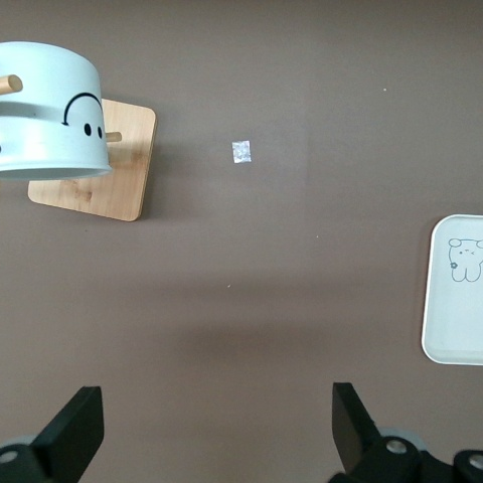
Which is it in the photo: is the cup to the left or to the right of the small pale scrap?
left
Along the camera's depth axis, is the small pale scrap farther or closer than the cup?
farther
